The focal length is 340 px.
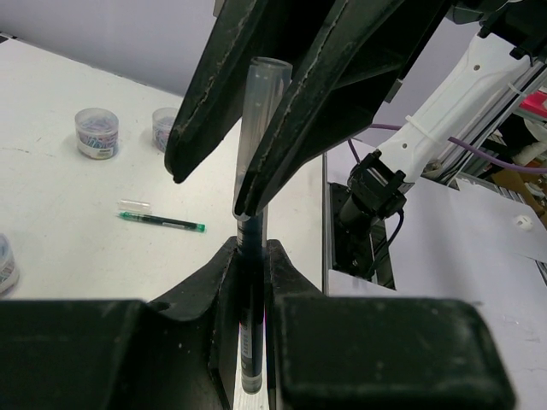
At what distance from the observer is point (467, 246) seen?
2.217 feet

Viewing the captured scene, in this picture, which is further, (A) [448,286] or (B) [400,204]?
(A) [448,286]

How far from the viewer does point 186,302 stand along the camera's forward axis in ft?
0.26

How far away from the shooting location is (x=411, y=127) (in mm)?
449

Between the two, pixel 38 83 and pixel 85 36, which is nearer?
pixel 38 83

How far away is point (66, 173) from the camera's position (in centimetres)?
47.6

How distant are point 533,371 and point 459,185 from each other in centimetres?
44.4

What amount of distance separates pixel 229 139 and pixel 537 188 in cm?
210.7

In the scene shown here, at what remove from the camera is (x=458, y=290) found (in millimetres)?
582

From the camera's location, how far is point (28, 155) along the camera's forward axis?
477 millimetres

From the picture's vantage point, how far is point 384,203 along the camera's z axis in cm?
48.0

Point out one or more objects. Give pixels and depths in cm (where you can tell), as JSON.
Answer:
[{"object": "dark pen", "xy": [251, 290], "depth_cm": 12.4}, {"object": "green pen", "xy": [162, 223], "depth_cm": 47.2}, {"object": "long clear cap", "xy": [261, 111]}, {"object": "loose clear cap", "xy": [135, 205]}]

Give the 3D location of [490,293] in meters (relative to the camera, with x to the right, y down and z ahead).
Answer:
(0.406, 0.155, 0.604)

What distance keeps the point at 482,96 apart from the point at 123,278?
0.49 metres

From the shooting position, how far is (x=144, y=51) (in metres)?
0.69

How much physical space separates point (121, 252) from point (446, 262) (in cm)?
55.7

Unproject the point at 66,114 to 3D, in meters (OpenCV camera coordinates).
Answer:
(-0.335, -0.156, 0.555)

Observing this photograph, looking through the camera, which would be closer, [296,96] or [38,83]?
[296,96]
